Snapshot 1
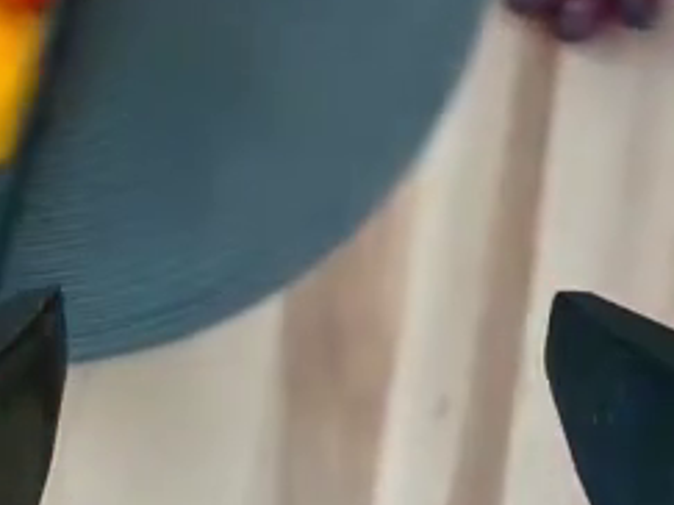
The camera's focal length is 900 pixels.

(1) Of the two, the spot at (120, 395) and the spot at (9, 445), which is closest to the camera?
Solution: It's the spot at (9, 445).
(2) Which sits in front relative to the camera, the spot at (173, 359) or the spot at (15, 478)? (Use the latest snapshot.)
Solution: Pretty sure it's the spot at (15, 478).
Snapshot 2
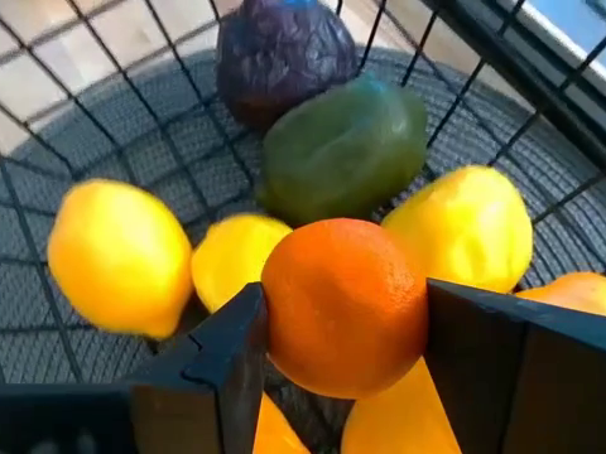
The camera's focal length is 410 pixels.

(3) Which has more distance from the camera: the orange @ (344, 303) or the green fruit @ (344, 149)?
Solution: That would be the green fruit.
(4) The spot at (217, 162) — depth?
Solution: 211 mm or so.
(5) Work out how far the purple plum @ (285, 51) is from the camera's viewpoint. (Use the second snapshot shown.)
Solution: Depth: 165 mm.
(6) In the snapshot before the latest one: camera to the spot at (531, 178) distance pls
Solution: It's about 334 mm away.
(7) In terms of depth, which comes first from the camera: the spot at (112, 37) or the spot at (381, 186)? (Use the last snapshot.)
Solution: The spot at (381, 186) is nearer.
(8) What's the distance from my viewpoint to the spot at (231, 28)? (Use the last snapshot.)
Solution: The camera is 171 mm from the spot at (231, 28).
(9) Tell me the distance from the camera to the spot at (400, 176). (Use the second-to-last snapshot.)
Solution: The camera is 329 mm from the spot at (400, 176).
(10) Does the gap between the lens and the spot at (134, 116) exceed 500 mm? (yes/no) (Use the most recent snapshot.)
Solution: no
